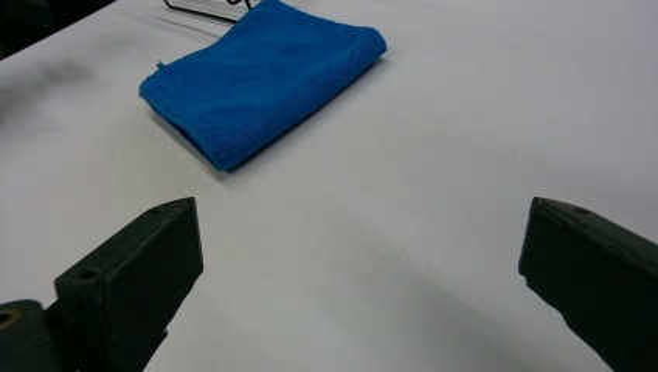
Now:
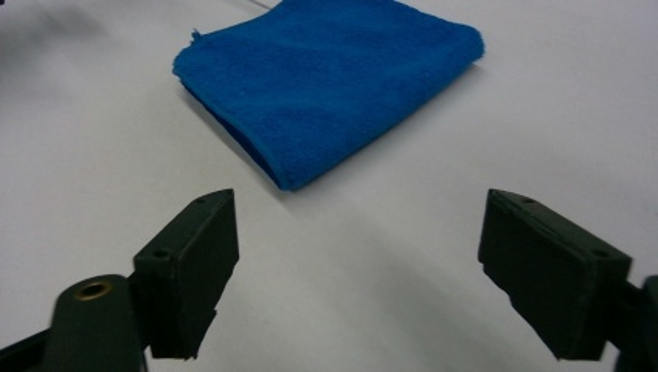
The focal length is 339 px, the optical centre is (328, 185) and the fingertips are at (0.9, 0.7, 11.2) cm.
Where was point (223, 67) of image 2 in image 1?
[180, 86]
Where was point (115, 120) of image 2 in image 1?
[96, 140]
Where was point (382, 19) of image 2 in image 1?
[308, 33]
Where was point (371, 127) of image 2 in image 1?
[288, 114]
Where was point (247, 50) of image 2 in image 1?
[198, 70]
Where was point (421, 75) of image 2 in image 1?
[328, 69]
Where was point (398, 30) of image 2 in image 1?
[319, 39]
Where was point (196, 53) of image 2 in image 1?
[158, 78]
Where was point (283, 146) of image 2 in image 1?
[212, 133]
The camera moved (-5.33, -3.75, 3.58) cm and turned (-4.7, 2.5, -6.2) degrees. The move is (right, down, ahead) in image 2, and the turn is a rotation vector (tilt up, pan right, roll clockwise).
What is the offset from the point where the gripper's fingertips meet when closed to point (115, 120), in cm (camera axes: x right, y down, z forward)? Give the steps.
In image 1: (96, 140)
Lens distortion: small
Without the rotation = (96, 140) rotated by (4.7, -2.5, 6.2) degrees = (77, 82)
Disparity in x = 77 − 115 = -38 px
Pixels from centre = 77 − 328 = -251 px
Depth = (focal length × move right − pixels from centre × move ahead) / disparity = (339 × (-5.33) − (-251) × 3.58) / (-38) = (-1806.87 − (-898.58)) / (-38) = -908.29 / (-38) = 23.9 cm
Right of the camera ≈ -15.1 cm
Down from the camera ≈ -4.7 cm
From the fingertips = (right, down, depth) − fingertips = (-15.1, -4.7, 23.9) − (0.9, 0.7, 11.2) = (-16.0, -5.4, 12.7) cm
Between the fingers? no
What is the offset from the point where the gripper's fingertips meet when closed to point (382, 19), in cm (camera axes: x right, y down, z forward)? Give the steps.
In image 1: (308, 33)
Lens distortion: small
Without the rotation = (308, 33) rotated by (4.7, -2.5, 6.2) degrees = (311, -4)
Disparity in x = 311 − 382 = -71 px
Pixels from centre = 311 − 328 = -17 px
Depth = (focal length × move right − pixels from centre × move ahead) / disparity = (339 × (-5.33) − (-17) × 3.58) / (-71) = (-1806.87 − (-60.86)) / (-71) = -1746.01 / (-71) = 24.6 cm
Right of the camera ≈ 4.0 cm
Down from the camera ≈ -12.2 cm
From the fingertips = (right, down, depth) − fingertips = (4.0, -12.2, 24.6) − (0.9, 0.7, 11.2) = (3.1, -12.9, 13.4) cm
Between the fingers? no
